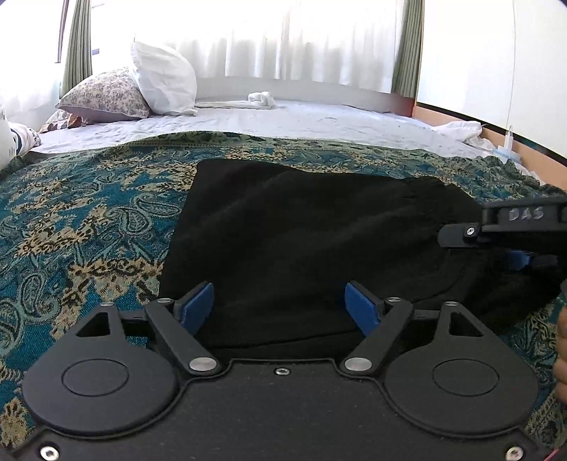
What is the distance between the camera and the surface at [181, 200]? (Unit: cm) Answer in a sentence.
The surface at [181, 200] sits 27.4 centimeters from the camera.
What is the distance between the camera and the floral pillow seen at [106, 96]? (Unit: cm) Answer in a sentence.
The floral pillow seen at [106, 96] sits 76.3 centimeters from the camera.
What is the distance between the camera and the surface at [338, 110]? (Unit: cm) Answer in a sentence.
The surface at [338, 110] sits 130.7 centimeters from the camera.
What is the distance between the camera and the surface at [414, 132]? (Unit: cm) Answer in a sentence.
The surface at [414, 132] sits 92.7 centimeters from the camera.
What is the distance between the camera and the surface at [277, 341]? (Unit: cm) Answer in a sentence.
The surface at [277, 341] sits 13.5 centimeters from the camera.
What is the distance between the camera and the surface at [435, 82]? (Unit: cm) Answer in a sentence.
The surface at [435, 82] sits 126.5 centimeters from the camera.
